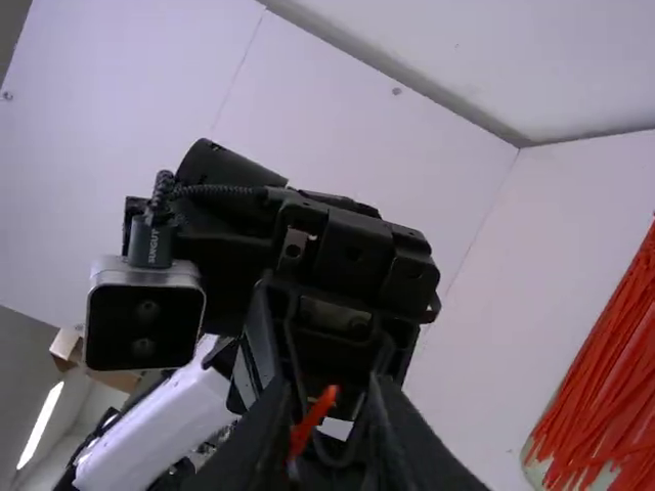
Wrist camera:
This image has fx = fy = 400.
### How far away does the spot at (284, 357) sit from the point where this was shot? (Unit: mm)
131 millimeters

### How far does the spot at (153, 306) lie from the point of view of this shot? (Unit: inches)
6.1 inches

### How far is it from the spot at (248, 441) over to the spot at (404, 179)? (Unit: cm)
82.8 centimeters

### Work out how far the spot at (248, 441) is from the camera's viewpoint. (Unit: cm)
6.4 centimeters

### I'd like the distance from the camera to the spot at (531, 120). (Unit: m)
0.770 meters

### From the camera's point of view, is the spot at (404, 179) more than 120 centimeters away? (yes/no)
no

